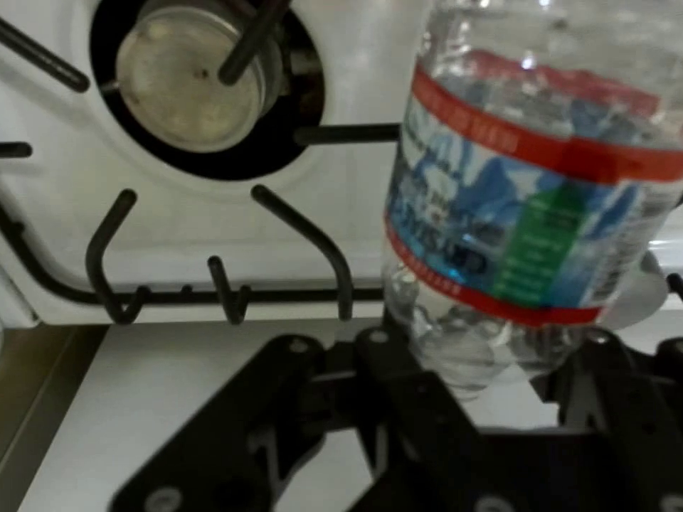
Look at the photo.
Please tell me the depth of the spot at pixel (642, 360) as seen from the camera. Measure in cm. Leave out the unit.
12.3
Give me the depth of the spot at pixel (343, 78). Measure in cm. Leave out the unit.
23.2
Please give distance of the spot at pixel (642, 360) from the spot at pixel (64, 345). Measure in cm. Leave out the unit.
39.4
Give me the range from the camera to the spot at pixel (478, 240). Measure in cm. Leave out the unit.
10.7
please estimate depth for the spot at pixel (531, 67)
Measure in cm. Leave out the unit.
9.4
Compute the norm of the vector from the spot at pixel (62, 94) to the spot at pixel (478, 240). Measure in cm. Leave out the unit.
21.9
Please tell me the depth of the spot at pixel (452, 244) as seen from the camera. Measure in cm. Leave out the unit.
11.1
